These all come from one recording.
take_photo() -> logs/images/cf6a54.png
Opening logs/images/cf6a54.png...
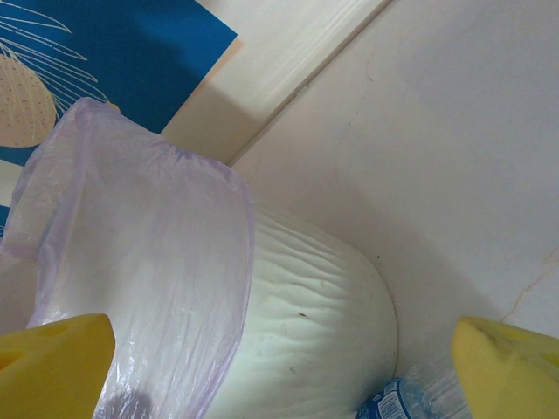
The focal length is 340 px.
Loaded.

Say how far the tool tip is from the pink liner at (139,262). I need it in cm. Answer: 7.7
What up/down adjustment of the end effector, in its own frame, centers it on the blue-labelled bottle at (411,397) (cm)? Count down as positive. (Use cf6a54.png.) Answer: 16.2
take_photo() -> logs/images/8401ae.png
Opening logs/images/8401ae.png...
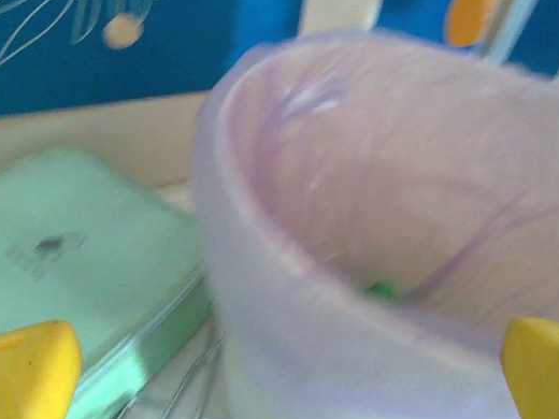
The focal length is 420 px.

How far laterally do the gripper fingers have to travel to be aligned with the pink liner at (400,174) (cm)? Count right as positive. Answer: 10.1
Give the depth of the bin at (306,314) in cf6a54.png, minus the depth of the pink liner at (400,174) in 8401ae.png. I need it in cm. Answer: -14.4
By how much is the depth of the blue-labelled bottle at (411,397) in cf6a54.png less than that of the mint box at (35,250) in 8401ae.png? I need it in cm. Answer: 13.4
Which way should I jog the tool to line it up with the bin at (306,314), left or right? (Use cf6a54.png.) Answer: right
